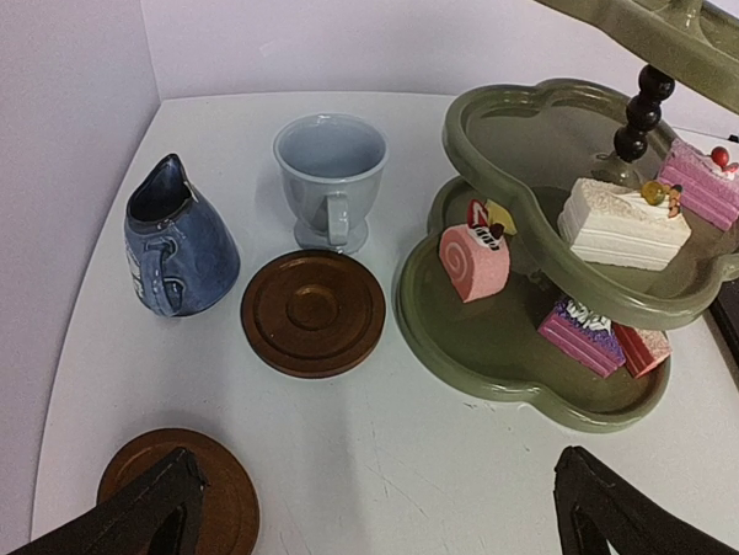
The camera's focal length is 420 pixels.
Q1. To shift a zoomed-in viewing window from the pink roll over to the dark-blue cup, would the window move right or left?
[A] right
[B] left
A1. [B]

Q2. If you flipped this picture across its vertical axis, on which side of the pink roll would the dark-blue cup be: left or right?
[A] right
[B] left
A2. [A]

